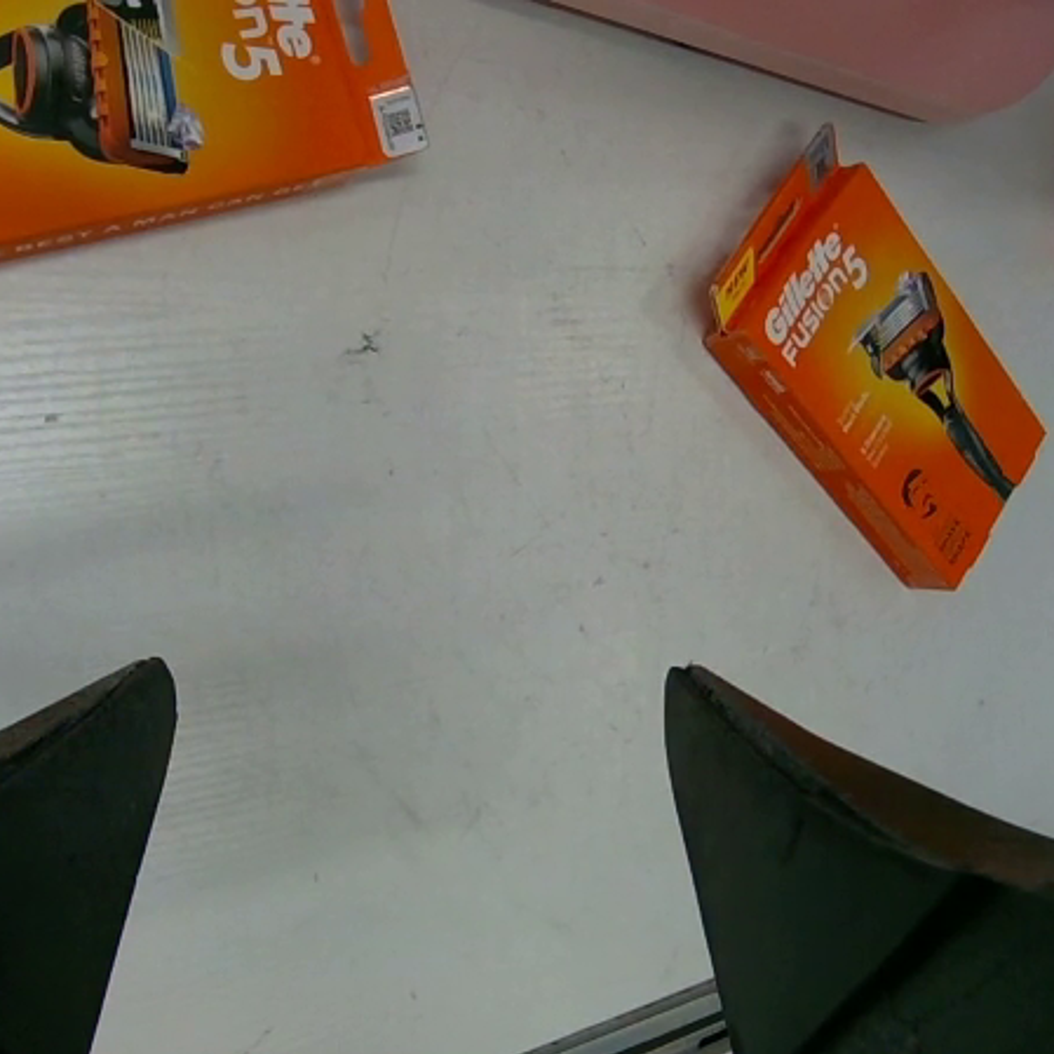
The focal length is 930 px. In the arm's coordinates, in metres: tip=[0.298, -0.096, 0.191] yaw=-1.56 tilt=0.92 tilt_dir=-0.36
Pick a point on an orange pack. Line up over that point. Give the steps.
Orange pack: at (846, 339)
Going straight down, the gripper lands at: (214, 599)
Offset right in the image ≈ 0.259 m
Offset up in the image ≈ 0.107 m
Image right, in the arm's axes = (cos(yaw), sin(yaw)) = (cos(-1.56), sin(-1.56)) = (0.011, -1.000)
Image up, in the arm's axes = (-sin(yaw), cos(yaw)) = (1.000, 0.011)
Move = offset right × image right + offset up × image up = 0.259 × (0.011, -1.000) + 0.107 × (1.000, 0.011) = (0.110, -0.258) m
Target = tip + move = (0.298, -0.096) + (0.110, -0.258) = (0.408, -0.354) m
Distance to move = √(0.110² + (-0.258)²) = 0.280 m
Lined up already (within 0.02 m)? 0.280 ≥ 0.02, so no
